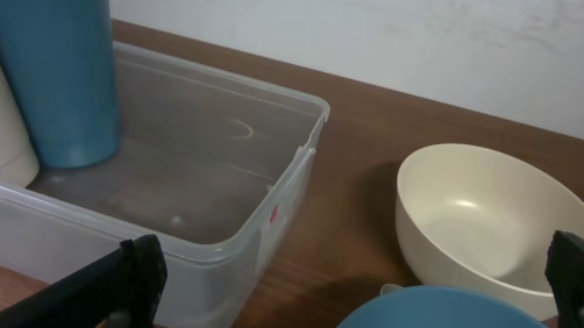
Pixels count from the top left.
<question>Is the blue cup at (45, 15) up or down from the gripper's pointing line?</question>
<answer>Up.</answer>
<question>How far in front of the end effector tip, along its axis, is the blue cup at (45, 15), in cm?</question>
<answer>Roughly 19.6 centimeters.</answer>
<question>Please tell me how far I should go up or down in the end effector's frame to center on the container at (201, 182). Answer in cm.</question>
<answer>13.4 centimeters down.</answer>
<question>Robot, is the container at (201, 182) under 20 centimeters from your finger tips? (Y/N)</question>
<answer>N.</answer>
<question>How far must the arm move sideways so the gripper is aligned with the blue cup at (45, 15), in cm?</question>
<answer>21.4 centimeters to the left.</answer>
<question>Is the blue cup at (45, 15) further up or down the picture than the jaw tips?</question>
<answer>Up.</answer>
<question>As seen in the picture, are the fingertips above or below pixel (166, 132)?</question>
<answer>Below.</answer>
